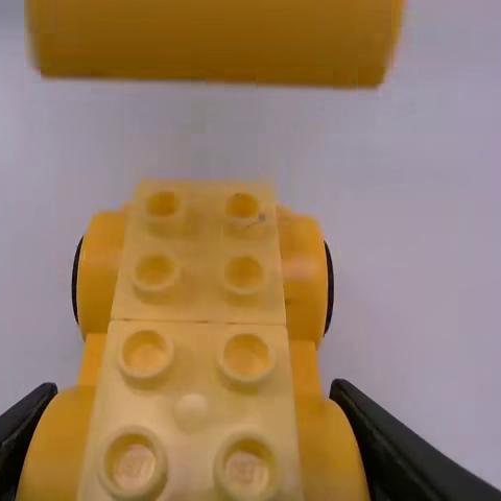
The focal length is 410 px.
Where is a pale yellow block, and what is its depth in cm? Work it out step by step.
Position in the image: (185, 388)
Opposite edges: (94, 410), (293, 410)
Size in pixels = 293 − 94 = 199 px
Actual size ≈ 3.2 cm
Depth = focal length × actual size ÷ size in pixels = 410 × 3.2 ÷ 199 = 6.6 cm
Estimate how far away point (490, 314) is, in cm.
12.7
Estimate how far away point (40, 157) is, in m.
0.160
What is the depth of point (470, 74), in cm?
22.1
